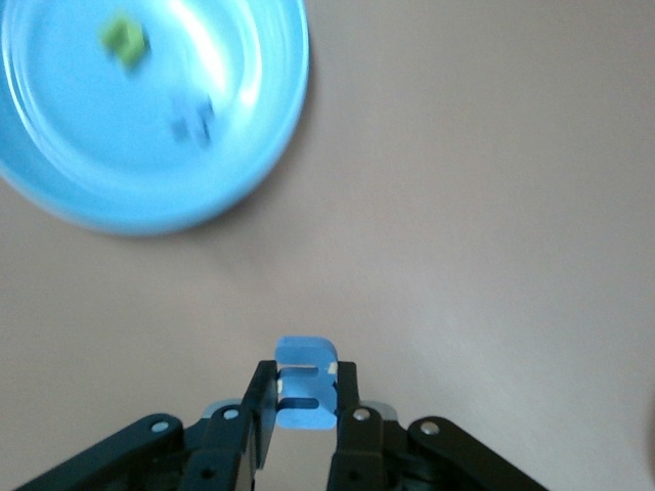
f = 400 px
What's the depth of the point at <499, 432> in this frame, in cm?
27.5
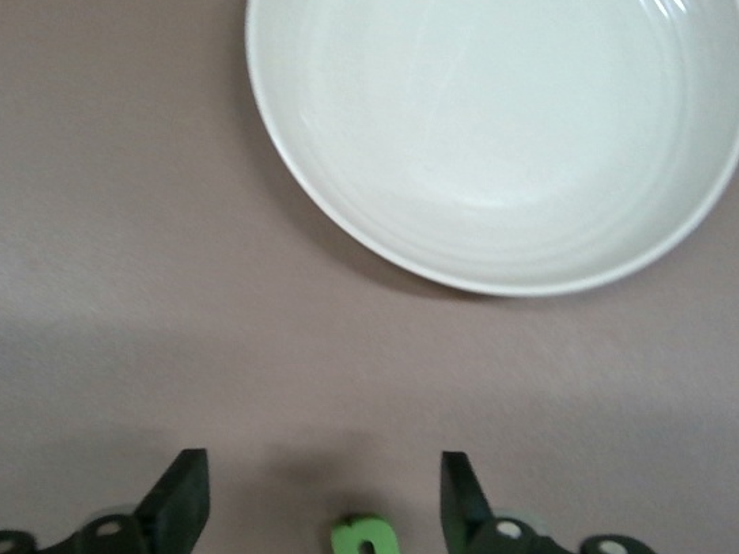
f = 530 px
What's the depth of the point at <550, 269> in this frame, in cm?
19.9
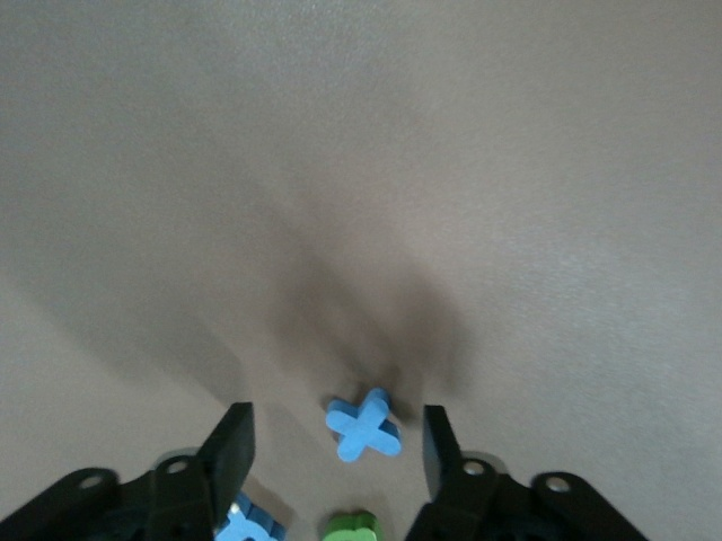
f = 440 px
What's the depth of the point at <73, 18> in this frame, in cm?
14.1
